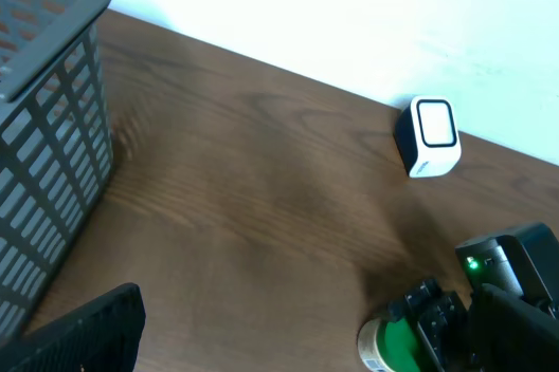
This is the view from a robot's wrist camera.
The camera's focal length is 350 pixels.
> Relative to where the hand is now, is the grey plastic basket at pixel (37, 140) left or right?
Left, no doubt.
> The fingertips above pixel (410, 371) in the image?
Yes.
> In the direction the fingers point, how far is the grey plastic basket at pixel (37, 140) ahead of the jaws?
17.1 cm forward.
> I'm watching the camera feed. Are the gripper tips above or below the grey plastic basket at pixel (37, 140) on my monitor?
The gripper tips appear below the grey plastic basket at pixel (37, 140) in the picture.
